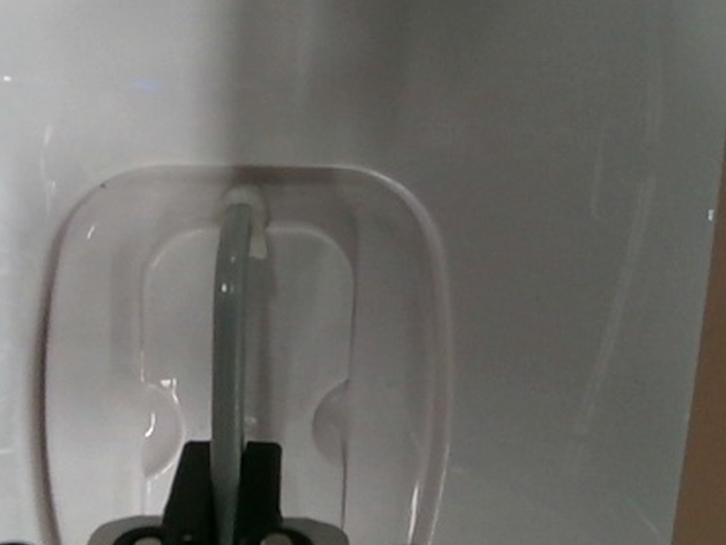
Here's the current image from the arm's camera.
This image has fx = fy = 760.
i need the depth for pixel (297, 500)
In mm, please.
225
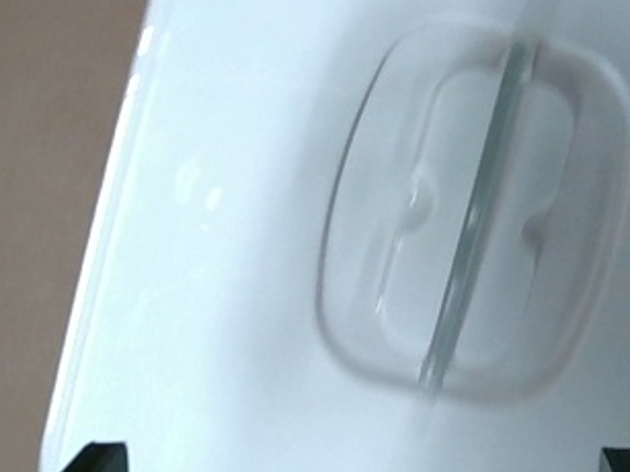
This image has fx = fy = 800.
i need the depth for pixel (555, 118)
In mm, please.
270
